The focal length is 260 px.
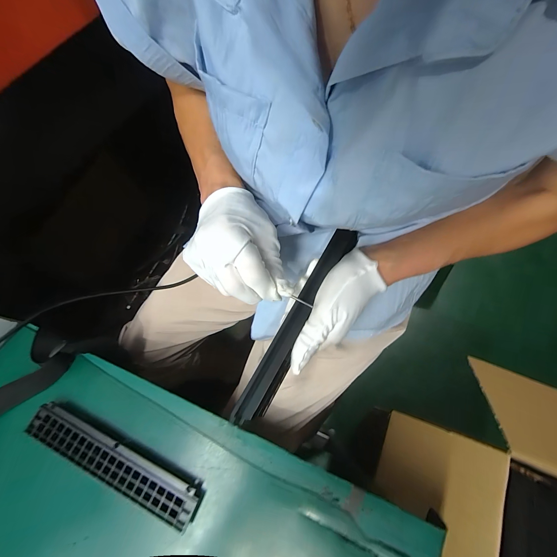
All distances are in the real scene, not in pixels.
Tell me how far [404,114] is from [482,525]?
485mm

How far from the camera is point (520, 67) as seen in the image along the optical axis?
103mm

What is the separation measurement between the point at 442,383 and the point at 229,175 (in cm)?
102.9

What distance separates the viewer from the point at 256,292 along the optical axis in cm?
23.0

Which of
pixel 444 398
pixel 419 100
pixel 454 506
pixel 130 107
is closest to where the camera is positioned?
pixel 419 100

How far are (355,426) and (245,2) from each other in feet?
3.569

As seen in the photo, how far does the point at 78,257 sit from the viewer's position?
77.7 cm

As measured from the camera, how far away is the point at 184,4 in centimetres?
21.8

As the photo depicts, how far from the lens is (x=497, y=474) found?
1.111ft

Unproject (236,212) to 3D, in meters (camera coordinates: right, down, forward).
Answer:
(-0.037, -0.059, 0.229)

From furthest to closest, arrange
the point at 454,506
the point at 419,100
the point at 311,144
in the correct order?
the point at 454,506
the point at 311,144
the point at 419,100

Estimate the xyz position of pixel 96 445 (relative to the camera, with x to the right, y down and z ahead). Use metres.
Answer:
(-0.211, 0.193, 0.300)

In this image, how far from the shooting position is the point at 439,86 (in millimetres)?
117

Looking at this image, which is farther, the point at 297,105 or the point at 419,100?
the point at 297,105

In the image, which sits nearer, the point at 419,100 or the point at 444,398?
the point at 419,100

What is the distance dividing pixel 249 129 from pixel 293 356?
188 millimetres

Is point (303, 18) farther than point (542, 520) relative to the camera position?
No

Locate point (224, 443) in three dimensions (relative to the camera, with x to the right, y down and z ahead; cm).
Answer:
(-6.6, 20.0, 31.4)

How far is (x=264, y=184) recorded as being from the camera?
209 mm

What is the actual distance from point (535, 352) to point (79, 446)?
1.661m

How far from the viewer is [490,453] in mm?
354

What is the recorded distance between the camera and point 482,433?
0.776m

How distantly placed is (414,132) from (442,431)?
0.473 meters
